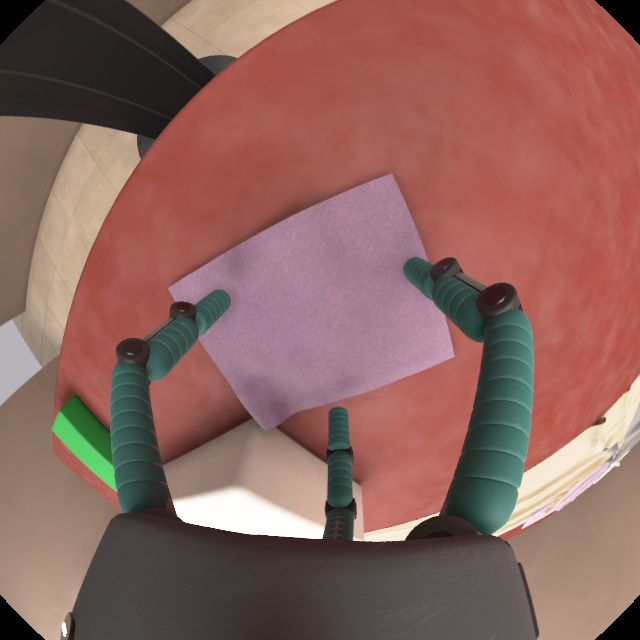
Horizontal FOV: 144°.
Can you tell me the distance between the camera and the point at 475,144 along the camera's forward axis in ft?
0.412

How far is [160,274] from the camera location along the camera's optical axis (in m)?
0.178

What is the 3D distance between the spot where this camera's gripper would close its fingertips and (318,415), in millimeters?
102

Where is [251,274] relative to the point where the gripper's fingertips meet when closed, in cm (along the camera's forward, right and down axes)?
(0.5, -5.0, -4.2)

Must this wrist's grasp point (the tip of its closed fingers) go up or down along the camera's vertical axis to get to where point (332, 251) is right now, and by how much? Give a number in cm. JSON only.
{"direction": "up", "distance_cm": 5.3}

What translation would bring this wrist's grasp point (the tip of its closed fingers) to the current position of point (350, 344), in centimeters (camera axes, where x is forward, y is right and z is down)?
(2.0, 2.0, 0.8)

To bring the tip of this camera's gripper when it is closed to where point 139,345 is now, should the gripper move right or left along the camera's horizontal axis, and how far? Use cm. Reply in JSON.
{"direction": "left", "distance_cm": 7.3}

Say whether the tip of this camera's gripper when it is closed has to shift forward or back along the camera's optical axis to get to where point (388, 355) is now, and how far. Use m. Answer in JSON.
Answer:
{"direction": "forward", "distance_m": 0.027}

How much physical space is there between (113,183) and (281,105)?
1.223 m

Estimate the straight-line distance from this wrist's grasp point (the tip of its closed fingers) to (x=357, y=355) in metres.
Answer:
0.039

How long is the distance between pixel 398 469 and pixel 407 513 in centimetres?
17.2

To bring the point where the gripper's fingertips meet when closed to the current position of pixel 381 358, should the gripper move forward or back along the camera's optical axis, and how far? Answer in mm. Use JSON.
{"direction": "forward", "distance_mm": 27}

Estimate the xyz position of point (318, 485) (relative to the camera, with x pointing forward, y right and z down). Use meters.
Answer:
(0.221, -0.002, 0.168)

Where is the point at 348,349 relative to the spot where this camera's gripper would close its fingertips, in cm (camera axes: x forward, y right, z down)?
(2.3, 1.9, 1.2)

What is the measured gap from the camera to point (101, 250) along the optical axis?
17.0 cm

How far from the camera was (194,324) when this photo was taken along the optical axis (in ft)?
0.376

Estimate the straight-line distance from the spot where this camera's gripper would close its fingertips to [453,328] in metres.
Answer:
0.107

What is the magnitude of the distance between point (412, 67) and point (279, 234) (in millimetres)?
158

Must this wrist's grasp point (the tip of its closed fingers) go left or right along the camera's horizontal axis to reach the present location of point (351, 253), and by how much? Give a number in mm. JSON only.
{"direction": "right", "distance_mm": 18}

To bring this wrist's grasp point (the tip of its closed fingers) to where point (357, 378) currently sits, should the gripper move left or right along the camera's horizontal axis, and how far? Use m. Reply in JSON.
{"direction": "right", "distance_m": 0.028}
